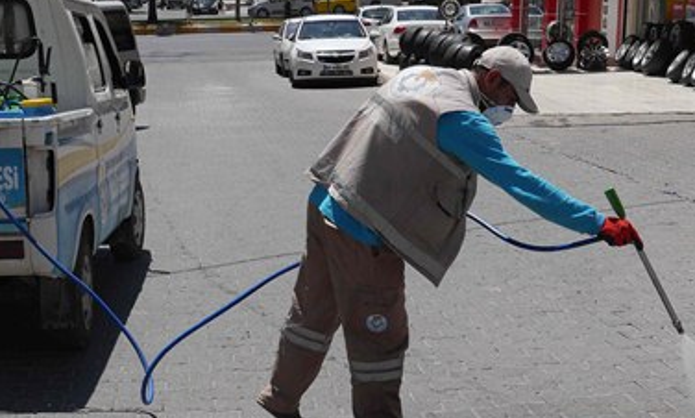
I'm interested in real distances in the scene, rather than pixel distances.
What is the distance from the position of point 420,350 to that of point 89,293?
1916mm

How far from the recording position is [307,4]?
2707 inches

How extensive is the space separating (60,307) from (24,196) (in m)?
0.76

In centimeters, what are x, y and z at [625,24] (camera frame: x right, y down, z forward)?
(641, -423, 3117)

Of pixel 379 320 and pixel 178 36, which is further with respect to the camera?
pixel 178 36

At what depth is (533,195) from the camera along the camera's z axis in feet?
17.3

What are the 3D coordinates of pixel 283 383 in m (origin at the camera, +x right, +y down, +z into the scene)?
(-0.29, 0.79, 6.00)

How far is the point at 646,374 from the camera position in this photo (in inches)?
279

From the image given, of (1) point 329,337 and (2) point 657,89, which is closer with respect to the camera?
(1) point 329,337

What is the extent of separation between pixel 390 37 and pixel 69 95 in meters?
26.3

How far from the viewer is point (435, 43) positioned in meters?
27.6

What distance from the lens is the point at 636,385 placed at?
6.90m

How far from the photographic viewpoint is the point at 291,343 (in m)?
5.94

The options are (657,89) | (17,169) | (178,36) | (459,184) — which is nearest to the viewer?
(459,184)

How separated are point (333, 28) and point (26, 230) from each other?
22.2 metres

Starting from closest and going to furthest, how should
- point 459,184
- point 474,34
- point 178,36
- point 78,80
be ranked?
1. point 459,184
2. point 78,80
3. point 474,34
4. point 178,36

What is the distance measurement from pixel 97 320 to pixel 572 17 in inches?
1024

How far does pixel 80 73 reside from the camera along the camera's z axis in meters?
8.17

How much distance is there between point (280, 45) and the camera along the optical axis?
31179 mm

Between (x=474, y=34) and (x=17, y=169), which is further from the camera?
(x=474, y=34)

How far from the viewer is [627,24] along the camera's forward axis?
3111cm

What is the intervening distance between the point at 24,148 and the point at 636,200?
297 inches

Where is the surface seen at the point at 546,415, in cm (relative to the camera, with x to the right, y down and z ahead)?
(96, 100, 644)
